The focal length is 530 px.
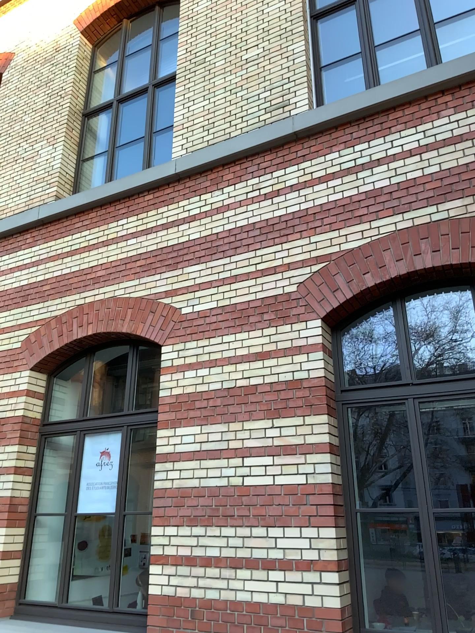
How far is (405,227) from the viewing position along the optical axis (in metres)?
4.15

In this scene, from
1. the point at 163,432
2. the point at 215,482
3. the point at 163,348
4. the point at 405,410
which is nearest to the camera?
the point at 405,410

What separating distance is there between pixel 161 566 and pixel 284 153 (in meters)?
3.76

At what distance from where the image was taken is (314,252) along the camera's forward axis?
14.6 ft

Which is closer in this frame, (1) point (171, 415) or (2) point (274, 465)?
(2) point (274, 465)

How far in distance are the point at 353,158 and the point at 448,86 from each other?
3.02 ft

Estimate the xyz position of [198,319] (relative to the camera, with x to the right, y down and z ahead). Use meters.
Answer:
(-0.35, 0.08, 4.80)

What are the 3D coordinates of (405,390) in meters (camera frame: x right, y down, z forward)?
(1.28, 0.61, 3.96)

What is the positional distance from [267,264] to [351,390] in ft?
4.30

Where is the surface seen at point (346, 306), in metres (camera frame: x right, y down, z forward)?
(0.89, -0.03, 4.27)

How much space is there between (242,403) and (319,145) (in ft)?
7.96

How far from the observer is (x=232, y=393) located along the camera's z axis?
4379 mm

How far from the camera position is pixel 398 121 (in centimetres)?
448

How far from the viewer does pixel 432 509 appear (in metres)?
3.60

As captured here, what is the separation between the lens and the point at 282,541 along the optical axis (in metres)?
3.76

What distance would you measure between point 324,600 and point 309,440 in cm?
106

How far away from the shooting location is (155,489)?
4406 millimetres

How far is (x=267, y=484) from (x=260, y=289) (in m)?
1.62

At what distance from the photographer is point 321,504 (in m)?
3.72

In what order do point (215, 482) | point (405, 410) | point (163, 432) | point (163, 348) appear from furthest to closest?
point (163, 348) > point (163, 432) > point (215, 482) > point (405, 410)

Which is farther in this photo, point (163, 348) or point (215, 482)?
point (163, 348)

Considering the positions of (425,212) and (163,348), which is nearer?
(425,212)

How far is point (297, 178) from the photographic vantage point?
4797 mm
